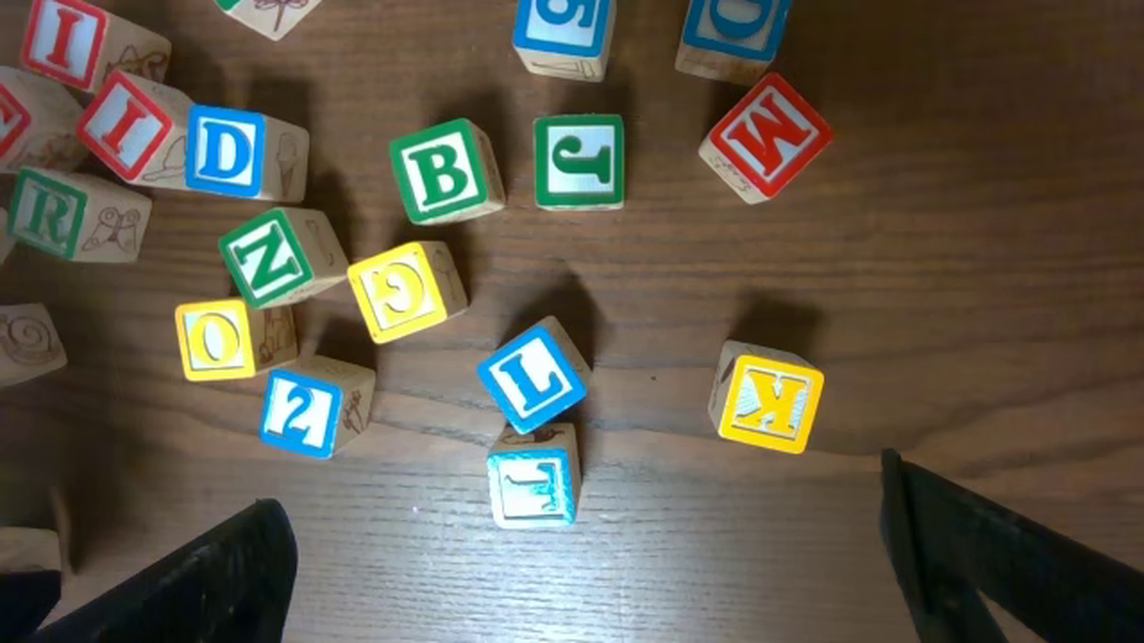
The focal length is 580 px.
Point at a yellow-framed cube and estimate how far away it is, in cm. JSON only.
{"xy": [236, 338], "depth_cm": 21.6}
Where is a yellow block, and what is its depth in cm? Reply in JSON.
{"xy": [776, 386], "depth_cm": 19.7}
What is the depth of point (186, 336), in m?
0.218
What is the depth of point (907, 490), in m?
0.088
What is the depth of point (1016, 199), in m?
0.211
